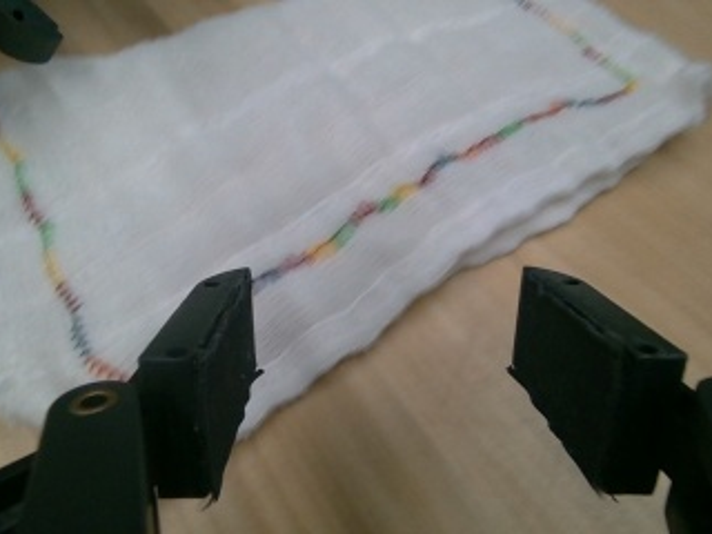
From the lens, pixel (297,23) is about 0.212 m away.
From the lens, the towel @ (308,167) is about 0.171 m away.
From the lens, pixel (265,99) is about 0.187 m away.
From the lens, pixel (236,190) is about 0.167 m away.
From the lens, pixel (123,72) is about 0.192 m away.
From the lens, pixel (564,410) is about 0.083 m away.
